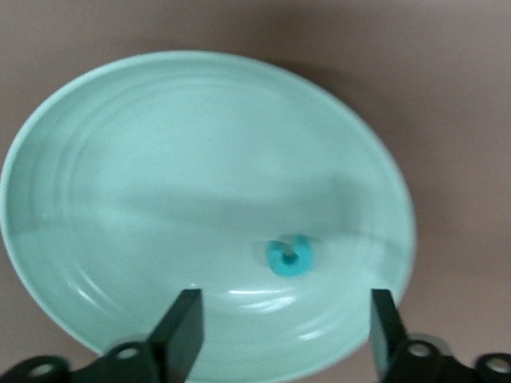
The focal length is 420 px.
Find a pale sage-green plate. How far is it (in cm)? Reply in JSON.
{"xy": [126, 178], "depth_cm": 21.6}
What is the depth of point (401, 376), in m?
0.099
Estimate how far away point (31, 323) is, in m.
0.262
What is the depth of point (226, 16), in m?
0.187
